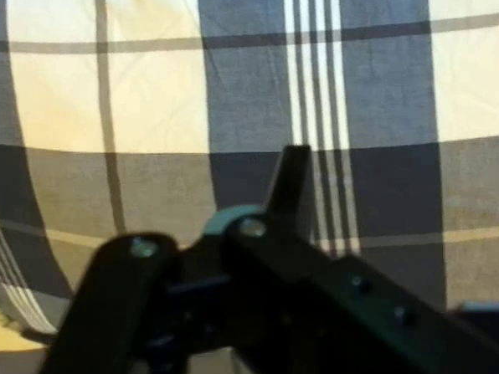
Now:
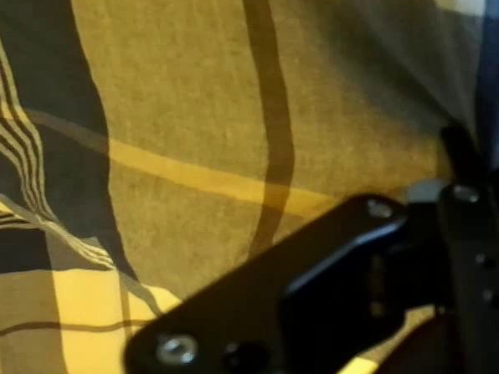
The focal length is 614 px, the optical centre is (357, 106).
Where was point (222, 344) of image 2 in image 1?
on the gripper
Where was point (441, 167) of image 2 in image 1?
moved
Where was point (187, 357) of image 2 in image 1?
on the gripper
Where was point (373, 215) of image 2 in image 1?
on the gripper
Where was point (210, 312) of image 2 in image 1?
on the gripper
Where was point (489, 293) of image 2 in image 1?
on the gripper
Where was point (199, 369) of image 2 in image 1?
on the gripper
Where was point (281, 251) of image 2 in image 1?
on the gripper
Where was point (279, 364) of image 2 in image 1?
on the gripper
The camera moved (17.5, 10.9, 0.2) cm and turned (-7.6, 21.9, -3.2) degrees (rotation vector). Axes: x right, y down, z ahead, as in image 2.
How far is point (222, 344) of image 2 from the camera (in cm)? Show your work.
Match in image 1: it moves with the camera, so can't triangulate
Depth ≈ 8.6 cm
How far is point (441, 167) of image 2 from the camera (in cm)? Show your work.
Match in image 1: it moved, so can't triangulate
Depth ≈ 15.4 cm
